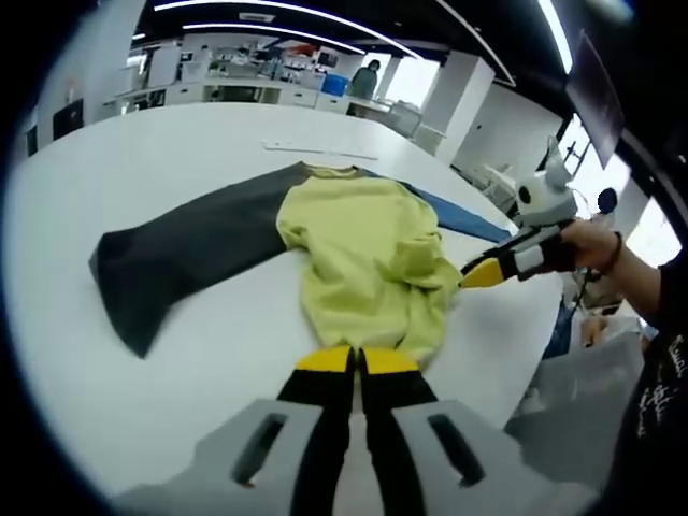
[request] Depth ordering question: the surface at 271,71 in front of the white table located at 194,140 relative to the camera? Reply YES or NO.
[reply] NO
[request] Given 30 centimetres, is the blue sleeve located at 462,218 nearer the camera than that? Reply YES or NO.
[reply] NO
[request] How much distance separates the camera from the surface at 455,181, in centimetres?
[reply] ~72.0 centimetres
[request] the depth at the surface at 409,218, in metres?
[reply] ~0.336 metres
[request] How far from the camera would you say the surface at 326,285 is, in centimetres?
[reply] ~20.1 centimetres
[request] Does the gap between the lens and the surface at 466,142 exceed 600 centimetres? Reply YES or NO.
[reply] NO
